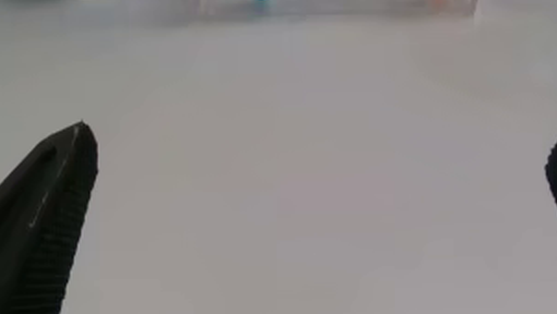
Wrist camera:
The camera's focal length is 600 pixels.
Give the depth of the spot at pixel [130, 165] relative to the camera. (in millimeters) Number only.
351
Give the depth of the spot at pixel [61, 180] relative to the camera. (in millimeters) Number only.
98
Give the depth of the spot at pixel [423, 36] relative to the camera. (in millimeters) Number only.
463
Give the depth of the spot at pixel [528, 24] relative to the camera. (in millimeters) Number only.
477
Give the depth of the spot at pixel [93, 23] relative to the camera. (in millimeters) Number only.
488
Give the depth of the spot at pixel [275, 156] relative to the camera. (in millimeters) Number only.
355
